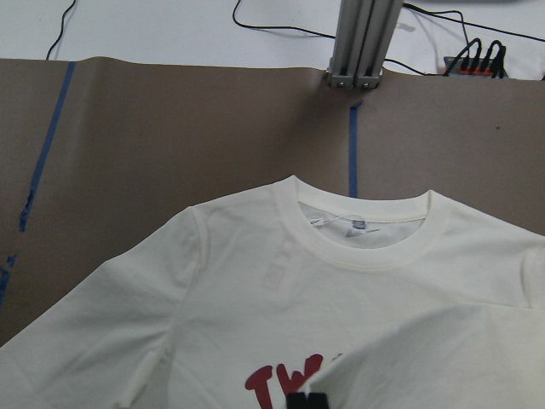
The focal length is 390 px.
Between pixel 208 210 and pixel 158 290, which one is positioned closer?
pixel 158 290

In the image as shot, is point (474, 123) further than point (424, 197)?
Yes

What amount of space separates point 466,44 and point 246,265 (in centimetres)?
55.5

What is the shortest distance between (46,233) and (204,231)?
19.1 centimetres

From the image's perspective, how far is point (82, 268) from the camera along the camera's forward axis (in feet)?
1.49

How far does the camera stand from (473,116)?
512 millimetres

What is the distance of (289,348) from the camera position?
41.1 centimetres

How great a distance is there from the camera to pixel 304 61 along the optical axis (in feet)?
2.25

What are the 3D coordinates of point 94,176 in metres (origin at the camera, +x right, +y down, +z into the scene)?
(-0.226, -0.033, 0.497)

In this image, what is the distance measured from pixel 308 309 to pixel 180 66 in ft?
1.23

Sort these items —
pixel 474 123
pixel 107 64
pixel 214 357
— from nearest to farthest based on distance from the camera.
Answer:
pixel 214 357
pixel 474 123
pixel 107 64

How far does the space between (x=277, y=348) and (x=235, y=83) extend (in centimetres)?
34.7

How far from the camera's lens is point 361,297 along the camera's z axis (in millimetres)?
430

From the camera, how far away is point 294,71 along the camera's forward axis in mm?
546

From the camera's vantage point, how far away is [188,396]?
396mm

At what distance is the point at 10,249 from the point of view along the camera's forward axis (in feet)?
1.53

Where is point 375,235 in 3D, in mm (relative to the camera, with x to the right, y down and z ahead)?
(119, 38, 456)

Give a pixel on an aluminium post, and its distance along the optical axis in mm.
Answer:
(362, 43), 460 mm
